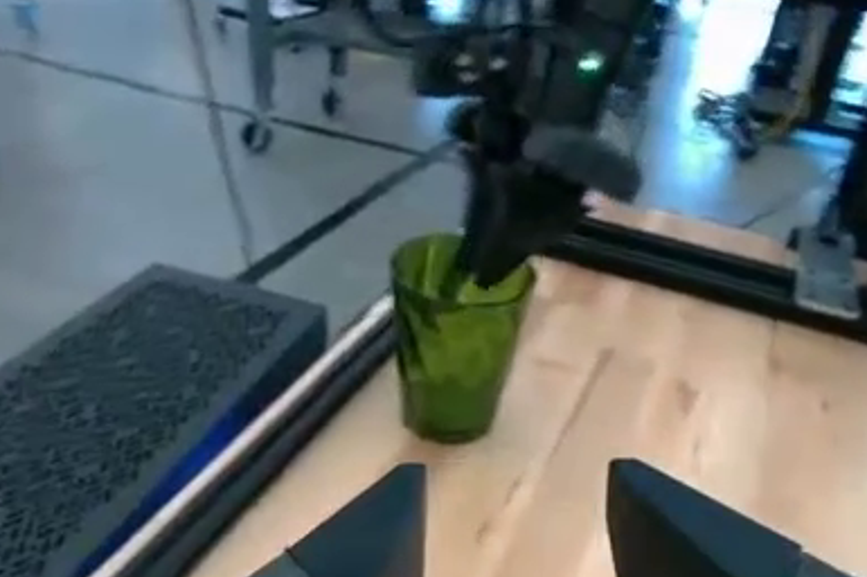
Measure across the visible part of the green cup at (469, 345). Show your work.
Real span ~ 7.5 cm
Edge pixels: (396, 324), (513, 358)
Span in pixels = sqrt((513 - 396)**2 + (358 - 324)**2) = 122 px
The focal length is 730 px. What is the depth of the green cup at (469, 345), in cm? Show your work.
Depth = focal length * real span / span in pixels = 730 * 7.5 / 122 = 44.9 cm
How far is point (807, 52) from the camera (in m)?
3.491
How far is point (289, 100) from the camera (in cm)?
337.5
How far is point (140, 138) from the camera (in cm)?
285.7
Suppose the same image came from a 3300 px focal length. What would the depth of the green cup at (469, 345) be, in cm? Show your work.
Depth = focal length * real span / span in pixels = 3300 * 7.5 / 122 = 202.9 cm
